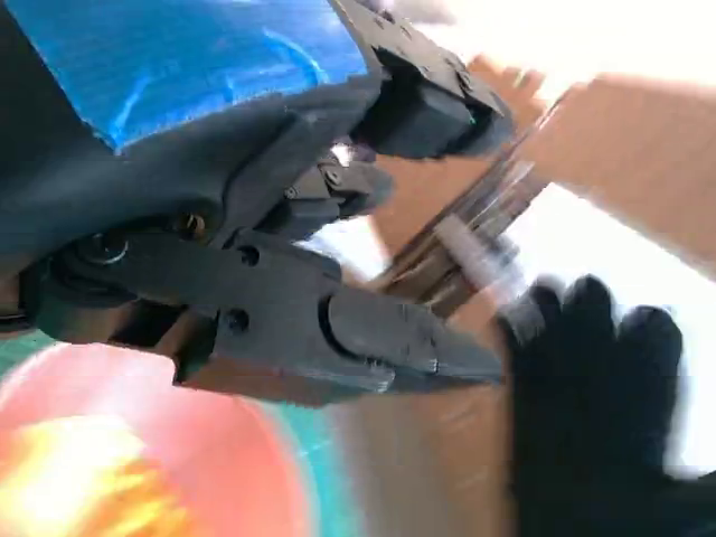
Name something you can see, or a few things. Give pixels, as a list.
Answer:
- bread (68,492)
- bowl (147,448)

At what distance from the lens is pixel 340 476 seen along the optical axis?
479 millimetres
